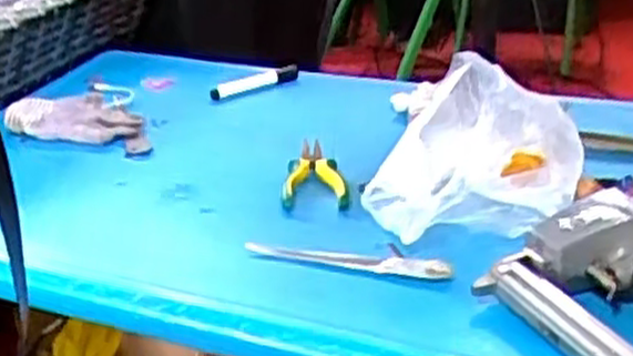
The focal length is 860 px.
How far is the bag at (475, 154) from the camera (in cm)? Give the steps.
Edges: (518, 83), (404, 245)
Physical size across the line of sight ≈ 17.8 cm
Size in pixels = √((518 - 404)² + (245 - 83)²) = 198 px
Depth = focal length · physical size / size in pixels = 860 · 17.8 / 198 = 77.3 cm
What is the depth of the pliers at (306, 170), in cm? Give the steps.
Edges: (306, 142), (345, 209)
Physical size across the line of sight ≈ 8.2 cm
Size in pixels = √((345 - 306)² + (209 - 142)²) = 78 px
Depth = focal length · physical size / size in pixels = 860 · 8.2 / 78 = 90.4 cm
